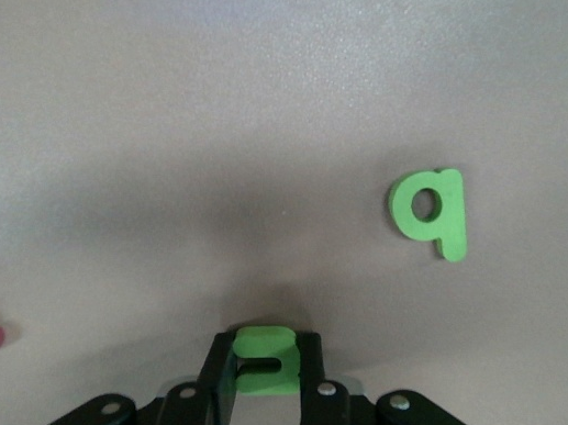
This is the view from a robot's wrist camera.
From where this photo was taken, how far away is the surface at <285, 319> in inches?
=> 6.2 inches
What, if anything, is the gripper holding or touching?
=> The gripper is holding a green letter between its black fingers.
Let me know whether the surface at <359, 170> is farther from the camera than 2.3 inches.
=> yes
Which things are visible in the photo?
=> Two green letters, a black gripper, a partly visible pink or red object, and a grey surface.
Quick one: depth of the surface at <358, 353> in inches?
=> 6.3 inches
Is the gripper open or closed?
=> The gripper is partly open, with its fingers closed around an object.
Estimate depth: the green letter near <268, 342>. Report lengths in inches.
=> 5.9 inches
